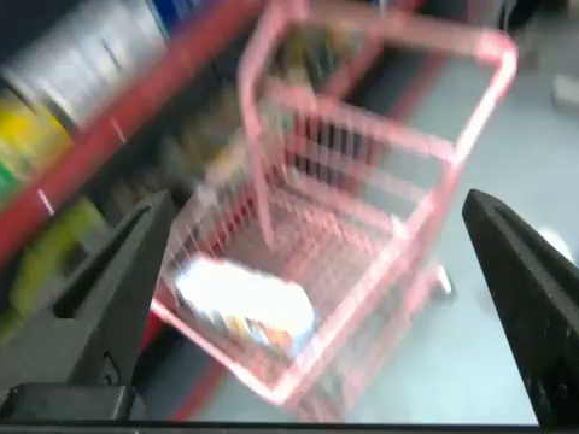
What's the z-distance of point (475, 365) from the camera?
1153 mm.
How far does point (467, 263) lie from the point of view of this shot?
1294 mm.
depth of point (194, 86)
1087 mm.
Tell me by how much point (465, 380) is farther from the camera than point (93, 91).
542 mm.
